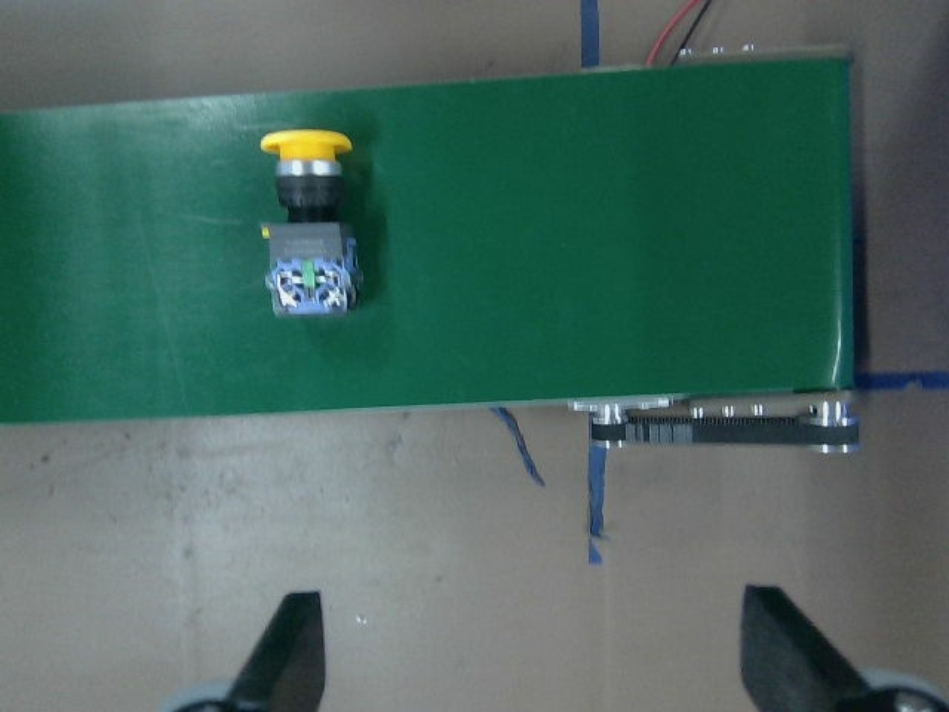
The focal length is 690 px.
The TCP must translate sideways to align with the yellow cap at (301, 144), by 0.091 m left.
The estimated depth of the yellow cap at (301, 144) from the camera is 0.305 m.
